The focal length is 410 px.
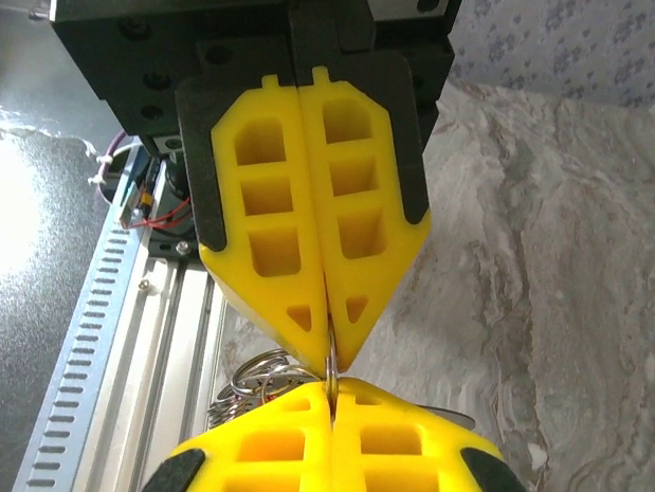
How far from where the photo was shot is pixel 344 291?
87 millimetres

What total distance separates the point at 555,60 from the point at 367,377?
61.8 centimetres

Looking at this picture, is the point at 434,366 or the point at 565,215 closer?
the point at 434,366

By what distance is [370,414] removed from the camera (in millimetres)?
75

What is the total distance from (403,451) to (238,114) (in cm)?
7.4

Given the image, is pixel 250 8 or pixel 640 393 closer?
pixel 250 8

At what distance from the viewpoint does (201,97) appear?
0.09 m

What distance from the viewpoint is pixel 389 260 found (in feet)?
0.29

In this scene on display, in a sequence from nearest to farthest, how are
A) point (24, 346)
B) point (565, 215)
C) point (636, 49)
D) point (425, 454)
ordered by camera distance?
point (425, 454), point (24, 346), point (565, 215), point (636, 49)

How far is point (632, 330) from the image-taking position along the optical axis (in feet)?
1.49

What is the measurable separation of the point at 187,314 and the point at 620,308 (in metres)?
0.47

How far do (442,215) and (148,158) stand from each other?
0.35m

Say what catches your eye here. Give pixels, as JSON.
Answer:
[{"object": "keyring", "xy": [257, 387]}]

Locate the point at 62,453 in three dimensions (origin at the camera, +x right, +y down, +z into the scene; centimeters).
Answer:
(-20.0, 15.7, 30.9)

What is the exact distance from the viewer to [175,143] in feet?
0.44

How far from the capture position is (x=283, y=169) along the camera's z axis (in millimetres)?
87

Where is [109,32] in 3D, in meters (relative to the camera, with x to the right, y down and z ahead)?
(-0.048, -0.047, 0.091)

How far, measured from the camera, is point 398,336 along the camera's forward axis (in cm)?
40.4
